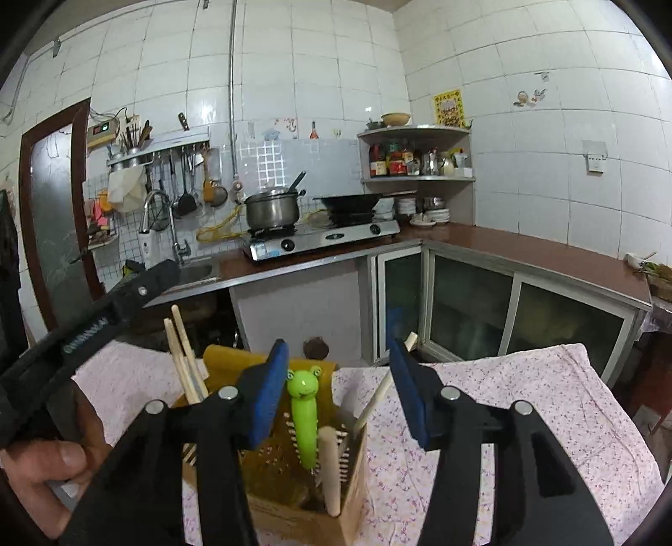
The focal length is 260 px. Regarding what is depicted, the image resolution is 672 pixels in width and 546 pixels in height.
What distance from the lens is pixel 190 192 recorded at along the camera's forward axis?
3.630 ft

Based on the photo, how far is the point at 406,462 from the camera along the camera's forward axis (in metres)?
0.220

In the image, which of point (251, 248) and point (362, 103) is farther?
point (362, 103)

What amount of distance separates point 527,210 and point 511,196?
0.420 ft

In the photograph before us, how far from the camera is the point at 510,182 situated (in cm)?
118.7

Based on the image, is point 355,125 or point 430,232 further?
point 355,125

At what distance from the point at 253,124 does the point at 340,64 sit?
789 millimetres

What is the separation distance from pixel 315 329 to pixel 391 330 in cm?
43.0

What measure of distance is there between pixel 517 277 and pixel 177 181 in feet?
5.227

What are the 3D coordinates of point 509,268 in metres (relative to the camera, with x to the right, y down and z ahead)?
(0.655, -0.031, 0.824)

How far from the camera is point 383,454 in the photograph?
9.27 inches

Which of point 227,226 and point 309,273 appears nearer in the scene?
point 309,273

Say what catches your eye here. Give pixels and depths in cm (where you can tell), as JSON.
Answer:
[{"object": "wooden handle", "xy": [330, 471]}, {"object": "floral tablecloth", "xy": [542, 378], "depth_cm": 28.0}, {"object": "green frog-headed utensil", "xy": [304, 416], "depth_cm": 13.7}, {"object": "pale stick", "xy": [380, 395], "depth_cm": 14.9}, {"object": "yellow slotted utensil holder", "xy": [294, 471]}]

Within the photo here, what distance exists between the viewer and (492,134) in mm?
1178

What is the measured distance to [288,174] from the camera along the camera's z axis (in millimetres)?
1416

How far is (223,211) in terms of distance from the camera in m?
1.283

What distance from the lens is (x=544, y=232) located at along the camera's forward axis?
107.7cm

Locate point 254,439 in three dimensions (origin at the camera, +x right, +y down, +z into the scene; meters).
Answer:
(-0.025, 0.049, 0.064)
